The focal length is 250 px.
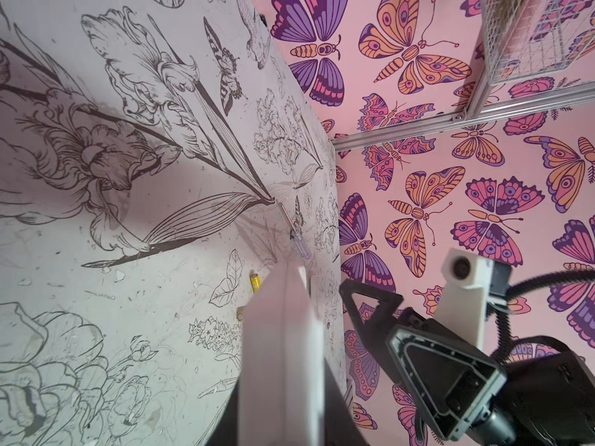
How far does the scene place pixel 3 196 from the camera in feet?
0.383

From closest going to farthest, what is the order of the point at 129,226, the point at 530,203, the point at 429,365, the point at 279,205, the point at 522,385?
1. the point at 129,226
2. the point at 429,365
3. the point at 522,385
4. the point at 279,205
5. the point at 530,203

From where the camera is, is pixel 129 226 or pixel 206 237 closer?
pixel 129 226

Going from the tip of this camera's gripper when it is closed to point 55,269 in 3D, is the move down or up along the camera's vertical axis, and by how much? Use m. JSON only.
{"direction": "up", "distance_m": 0.025}

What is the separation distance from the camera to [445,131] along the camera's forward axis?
79.5cm

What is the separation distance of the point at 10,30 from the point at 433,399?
0.340 meters

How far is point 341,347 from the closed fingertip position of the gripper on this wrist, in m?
0.694

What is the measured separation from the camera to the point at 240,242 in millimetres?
302

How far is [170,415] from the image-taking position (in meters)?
0.197

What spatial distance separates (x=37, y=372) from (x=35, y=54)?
162 millimetres

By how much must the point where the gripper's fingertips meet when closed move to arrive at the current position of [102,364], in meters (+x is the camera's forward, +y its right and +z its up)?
(0.059, -0.118, -0.034)

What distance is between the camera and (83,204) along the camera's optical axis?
149 mm

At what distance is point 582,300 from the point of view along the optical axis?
2.084 ft

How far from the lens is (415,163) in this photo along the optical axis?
0.819 m

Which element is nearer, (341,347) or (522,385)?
(522,385)

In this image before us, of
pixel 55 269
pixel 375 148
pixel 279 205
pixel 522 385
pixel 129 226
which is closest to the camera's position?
pixel 55 269

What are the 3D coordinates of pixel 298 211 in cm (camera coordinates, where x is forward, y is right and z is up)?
(49.7, 0.0, 2.1)

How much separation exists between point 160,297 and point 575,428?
1.124 feet

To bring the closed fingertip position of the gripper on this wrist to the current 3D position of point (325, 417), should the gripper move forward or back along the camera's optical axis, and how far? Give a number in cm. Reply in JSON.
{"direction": "back", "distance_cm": 3.3}

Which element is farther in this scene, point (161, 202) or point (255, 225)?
point (255, 225)

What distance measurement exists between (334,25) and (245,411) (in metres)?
0.577

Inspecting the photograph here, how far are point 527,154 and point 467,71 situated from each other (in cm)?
28.9

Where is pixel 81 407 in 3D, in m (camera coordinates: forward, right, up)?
(0.142, -0.126, -0.101)

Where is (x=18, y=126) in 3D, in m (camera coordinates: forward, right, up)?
(0.123, -0.147, 0.048)

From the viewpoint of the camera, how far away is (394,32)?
500 millimetres

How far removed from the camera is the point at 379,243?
825 mm

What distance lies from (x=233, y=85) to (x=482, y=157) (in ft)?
2.478
